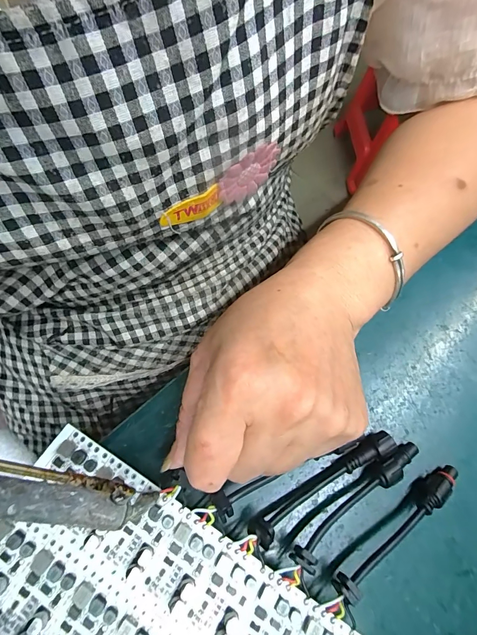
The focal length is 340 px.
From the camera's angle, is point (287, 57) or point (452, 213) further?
point (452, 213)

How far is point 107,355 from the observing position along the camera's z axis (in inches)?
9.77

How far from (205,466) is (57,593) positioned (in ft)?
0.307

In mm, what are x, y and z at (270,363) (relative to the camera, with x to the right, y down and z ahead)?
(12, 18, 130)

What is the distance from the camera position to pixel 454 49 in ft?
0.591

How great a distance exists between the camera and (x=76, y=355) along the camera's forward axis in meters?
0.248

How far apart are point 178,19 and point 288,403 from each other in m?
0.141

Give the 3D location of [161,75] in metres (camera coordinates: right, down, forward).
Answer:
(-0.029, -0.090, 0.124)

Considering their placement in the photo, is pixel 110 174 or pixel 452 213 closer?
pixel 110 174

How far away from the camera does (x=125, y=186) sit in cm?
14.8

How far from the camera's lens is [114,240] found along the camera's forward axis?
173 millimetres

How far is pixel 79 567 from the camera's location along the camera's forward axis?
0.152m

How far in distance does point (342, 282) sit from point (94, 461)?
0.157 metres

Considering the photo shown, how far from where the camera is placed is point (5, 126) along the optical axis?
0.120 metres

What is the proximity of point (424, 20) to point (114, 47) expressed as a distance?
16.1cm

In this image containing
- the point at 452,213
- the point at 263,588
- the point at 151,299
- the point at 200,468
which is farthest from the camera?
the point at 151,299

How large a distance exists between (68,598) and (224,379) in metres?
0.122

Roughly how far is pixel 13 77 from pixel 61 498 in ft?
0.475

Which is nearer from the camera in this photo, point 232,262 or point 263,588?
point 263,588

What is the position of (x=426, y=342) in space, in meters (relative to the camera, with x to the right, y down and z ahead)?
(0.131, 0.017, 0.233)

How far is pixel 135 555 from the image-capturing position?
156 millimetres

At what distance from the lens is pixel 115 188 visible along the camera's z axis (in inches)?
5.80

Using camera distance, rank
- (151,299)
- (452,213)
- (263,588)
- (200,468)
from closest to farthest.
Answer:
(200,468), (263,588), (452,213), (151,299)
